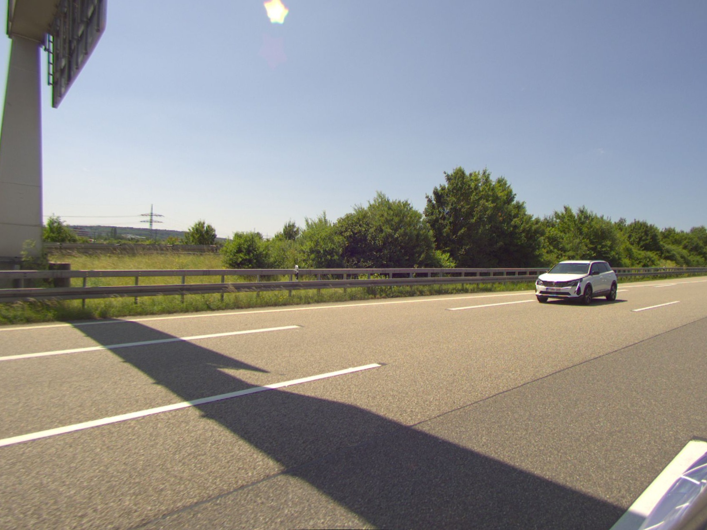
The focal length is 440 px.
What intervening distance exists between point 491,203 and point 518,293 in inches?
373

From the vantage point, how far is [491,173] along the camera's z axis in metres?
30.8

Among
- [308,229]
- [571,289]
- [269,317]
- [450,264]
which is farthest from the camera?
[450,264]

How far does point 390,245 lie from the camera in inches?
878

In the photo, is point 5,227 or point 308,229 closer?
point 5,227

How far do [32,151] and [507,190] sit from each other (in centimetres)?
2965

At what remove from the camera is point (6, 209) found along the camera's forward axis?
11929 mm

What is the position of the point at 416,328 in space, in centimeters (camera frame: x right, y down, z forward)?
(142, 137, 989)

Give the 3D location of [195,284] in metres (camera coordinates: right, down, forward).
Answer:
(-5.77, 0.69, 15.83)

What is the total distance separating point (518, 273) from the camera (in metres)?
26.5

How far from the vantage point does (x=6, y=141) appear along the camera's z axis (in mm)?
11854

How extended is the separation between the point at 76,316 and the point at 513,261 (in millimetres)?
28405

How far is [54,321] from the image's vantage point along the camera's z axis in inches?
416

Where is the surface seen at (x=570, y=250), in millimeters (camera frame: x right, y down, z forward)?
(20233, -1293, 41374)

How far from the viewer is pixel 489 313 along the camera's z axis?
13.0 m

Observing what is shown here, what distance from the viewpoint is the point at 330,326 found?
10252mm

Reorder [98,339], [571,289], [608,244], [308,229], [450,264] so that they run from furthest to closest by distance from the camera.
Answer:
1. [608,244]
2. [450,264]
3. [308,229]
4. [571,289]
5. [98,339]

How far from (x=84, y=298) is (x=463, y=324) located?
9781 mm

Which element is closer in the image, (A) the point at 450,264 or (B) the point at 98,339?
(B) the point at 98,339

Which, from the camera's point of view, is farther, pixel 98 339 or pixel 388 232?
pixel 388 232

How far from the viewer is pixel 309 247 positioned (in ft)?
67.8

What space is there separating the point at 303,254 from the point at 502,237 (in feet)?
52.2

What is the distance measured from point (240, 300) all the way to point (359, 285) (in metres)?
5.41
